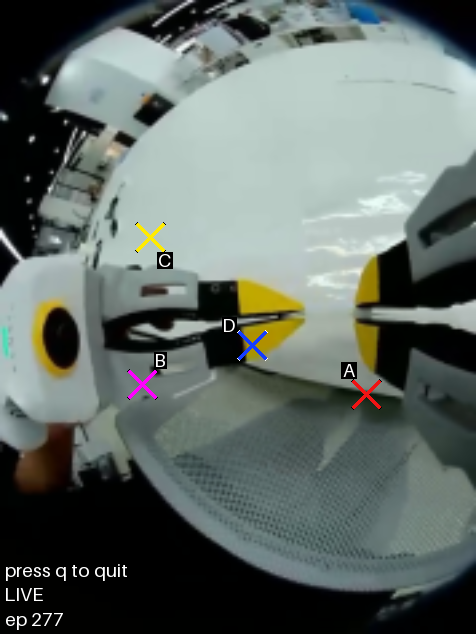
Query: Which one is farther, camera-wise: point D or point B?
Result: Point D
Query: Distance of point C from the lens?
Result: ~43.4cm
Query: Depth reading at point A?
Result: ~20.1cm
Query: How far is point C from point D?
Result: ~44.8cm
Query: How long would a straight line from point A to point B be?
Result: ~21.8cm
